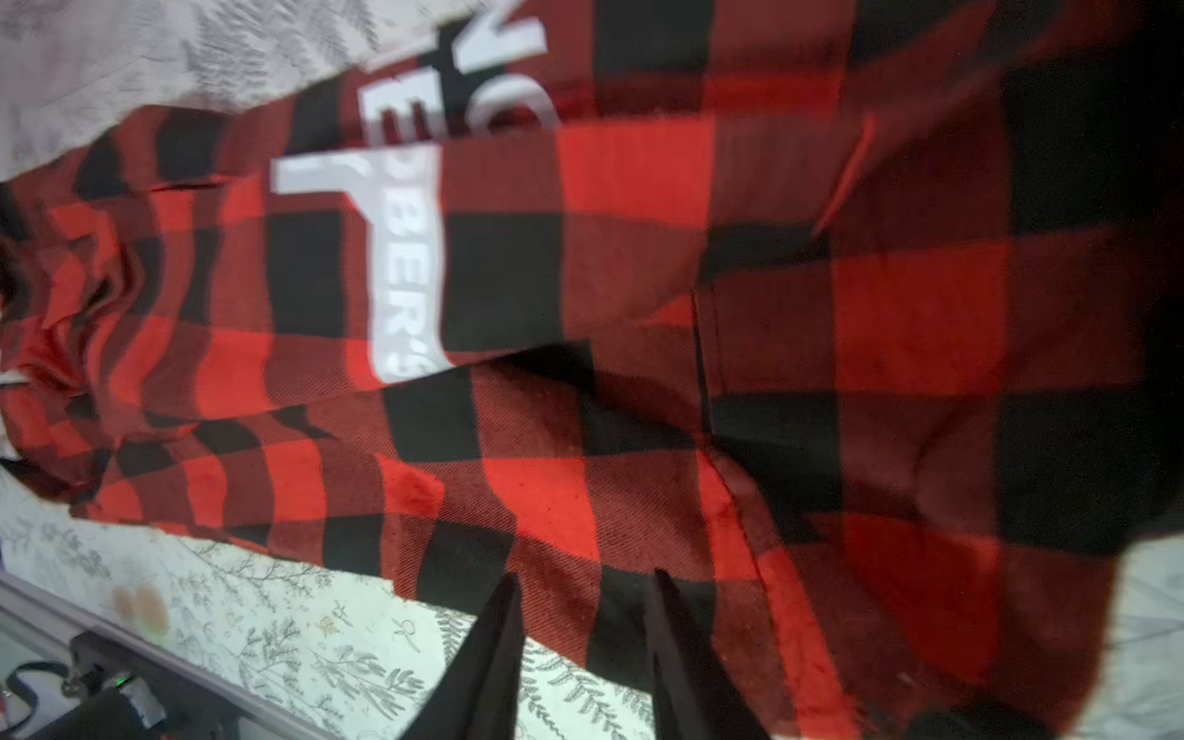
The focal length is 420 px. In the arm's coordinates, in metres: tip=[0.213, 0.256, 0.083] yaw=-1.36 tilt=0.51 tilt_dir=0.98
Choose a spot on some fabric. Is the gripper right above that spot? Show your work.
Fabric: at (803, 304)
Where the gripper would land: (630, 511)
Error right in the picture ~ 0.050 m
Error up in the picture ~ 0.063 m
Picture right, in the arm's axes = (cos(yaw), sin(yaw)) = (cos(-1.36), sin(-1.36)) = (0.209, -0.978)
Picture up, in the arm's axes = (-sin(yaw), cos(yaw)) = (0.978, 0.209)
Move = error right * picture right + error up * picture up = 0.050 * (0.209, -0.978) + 0.063 * (0.978, 0.209) = (0.072, -0.036) m
Target = tip + move = (0.213, 0.256) + (0.072, -0.036) = (0.285, 0.220) m
Length of the move = sqrt(0.072**2 + (-0.036)**2) = 0.080 m
Lined up (within 0.02 m)? 0.080 >= 0.02, so no
